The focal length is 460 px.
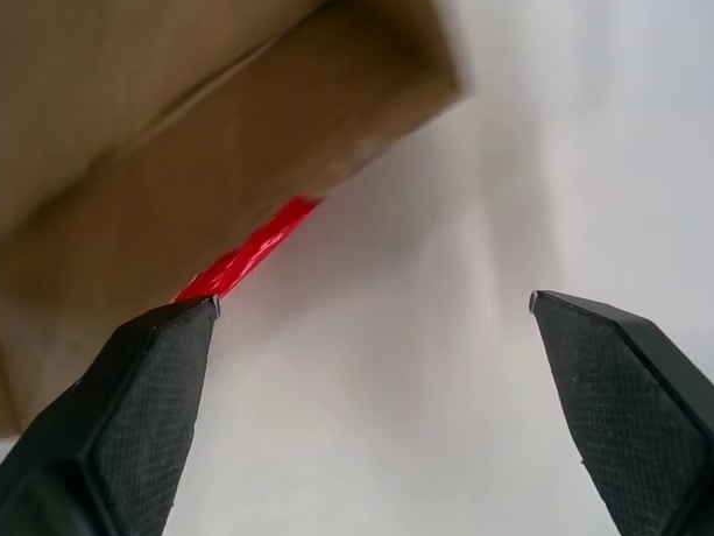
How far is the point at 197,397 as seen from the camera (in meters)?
0.090

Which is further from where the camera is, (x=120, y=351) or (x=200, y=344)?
(x=200, y=344)

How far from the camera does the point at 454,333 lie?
0.128 m

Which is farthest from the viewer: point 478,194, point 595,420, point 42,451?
point 478,194

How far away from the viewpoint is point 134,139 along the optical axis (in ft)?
0.435

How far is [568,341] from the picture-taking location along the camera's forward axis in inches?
3.46

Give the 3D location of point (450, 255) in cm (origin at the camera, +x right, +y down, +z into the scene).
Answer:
(2.6, -0.3, 13.1)

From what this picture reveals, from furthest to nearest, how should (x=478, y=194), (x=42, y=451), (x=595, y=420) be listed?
(x=478, y=194), (x=595, y=420), (x=42, y=451)

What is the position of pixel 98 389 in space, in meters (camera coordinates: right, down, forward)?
(-0.035, 0.016, 0.062)

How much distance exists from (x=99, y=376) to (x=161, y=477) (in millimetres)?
20

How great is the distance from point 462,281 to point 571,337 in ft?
0.152

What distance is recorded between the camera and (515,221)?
13.3cm

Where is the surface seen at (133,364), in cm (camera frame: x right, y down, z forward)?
(-3.2, 1.4, 6.5)

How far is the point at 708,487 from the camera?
56 millimetres

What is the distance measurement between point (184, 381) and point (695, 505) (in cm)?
7.8

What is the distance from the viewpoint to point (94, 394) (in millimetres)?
61

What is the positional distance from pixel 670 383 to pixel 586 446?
2.6cm

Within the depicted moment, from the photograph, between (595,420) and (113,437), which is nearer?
(113,437)

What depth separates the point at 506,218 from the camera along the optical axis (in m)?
0.133

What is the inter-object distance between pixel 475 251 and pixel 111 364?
0.098 m

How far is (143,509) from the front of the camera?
0.065 meters

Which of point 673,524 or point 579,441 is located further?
point 579,441
